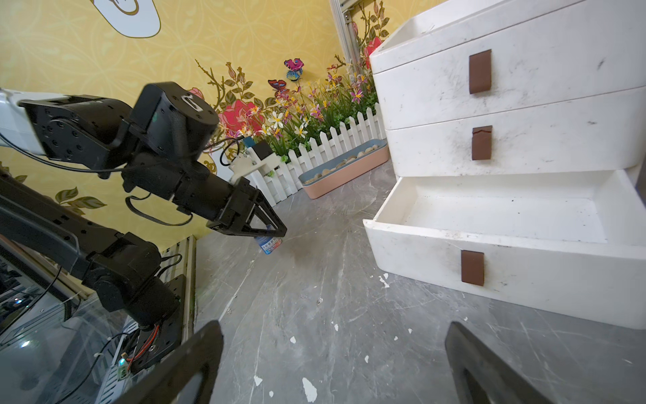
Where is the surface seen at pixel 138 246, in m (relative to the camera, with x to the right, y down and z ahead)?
(-0.323, 0.068, 0.382)

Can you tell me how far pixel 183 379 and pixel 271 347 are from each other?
252 mm

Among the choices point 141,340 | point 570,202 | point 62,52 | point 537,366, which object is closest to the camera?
point 537,366

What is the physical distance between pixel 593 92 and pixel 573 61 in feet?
0.108

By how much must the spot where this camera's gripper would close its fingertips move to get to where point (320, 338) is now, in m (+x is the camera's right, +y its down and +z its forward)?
(-0.012, 0.106, 0.186)

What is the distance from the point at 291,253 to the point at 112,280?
0.887 ft

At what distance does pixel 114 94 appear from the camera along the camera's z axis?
1.756 feet

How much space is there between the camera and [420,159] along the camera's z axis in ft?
1.051

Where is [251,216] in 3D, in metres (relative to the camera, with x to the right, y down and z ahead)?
(-0.117, 0.019, 0.340)

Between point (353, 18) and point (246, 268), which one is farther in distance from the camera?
point (353, 18)

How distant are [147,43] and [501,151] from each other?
751 millimetres

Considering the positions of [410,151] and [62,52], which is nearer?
[410,151]

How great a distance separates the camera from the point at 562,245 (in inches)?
7.64

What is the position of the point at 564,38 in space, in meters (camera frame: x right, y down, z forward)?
(0.206, -0.135, 0.198)

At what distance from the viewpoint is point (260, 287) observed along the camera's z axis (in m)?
0.389

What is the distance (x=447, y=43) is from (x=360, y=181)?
379 millimetres

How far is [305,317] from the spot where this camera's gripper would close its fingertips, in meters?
0.239

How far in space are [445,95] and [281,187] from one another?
47.5cm

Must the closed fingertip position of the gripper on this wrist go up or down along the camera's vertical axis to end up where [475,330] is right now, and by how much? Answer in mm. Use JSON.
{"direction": "down", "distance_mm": 73}

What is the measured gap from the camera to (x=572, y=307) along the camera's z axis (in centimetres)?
21.4

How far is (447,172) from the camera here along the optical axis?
1.022 feet

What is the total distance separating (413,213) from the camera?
0.398 meters

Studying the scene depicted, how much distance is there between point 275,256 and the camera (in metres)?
0.447

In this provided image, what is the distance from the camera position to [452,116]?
0.271 meters

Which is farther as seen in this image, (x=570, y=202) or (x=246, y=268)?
(x=246, y=268)

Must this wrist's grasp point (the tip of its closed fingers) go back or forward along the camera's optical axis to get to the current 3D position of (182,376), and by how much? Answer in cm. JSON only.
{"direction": "back", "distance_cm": 2.4}

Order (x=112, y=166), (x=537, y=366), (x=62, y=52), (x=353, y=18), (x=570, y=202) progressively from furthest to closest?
(x=353, y=18), (x=62, y=52), (x=570, y=202), (x=112, y=166), (x=537, y=366)
